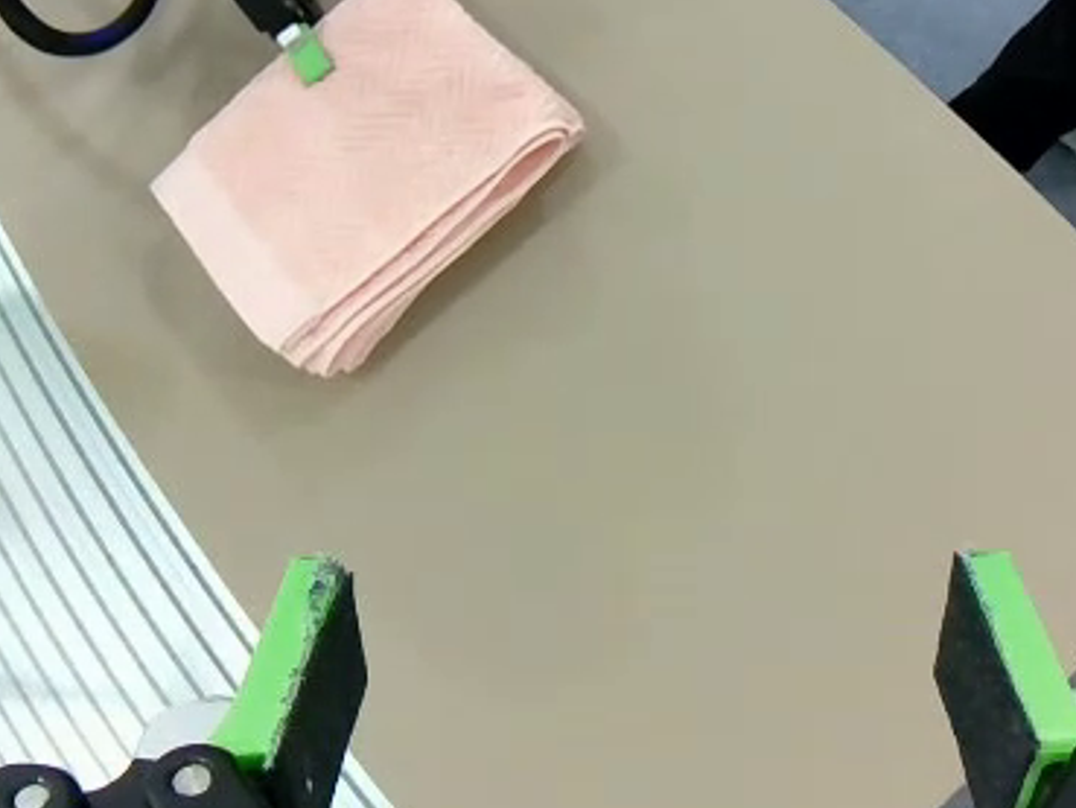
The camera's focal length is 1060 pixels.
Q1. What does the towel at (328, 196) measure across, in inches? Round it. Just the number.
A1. 10

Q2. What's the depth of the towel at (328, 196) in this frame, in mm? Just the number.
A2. 670

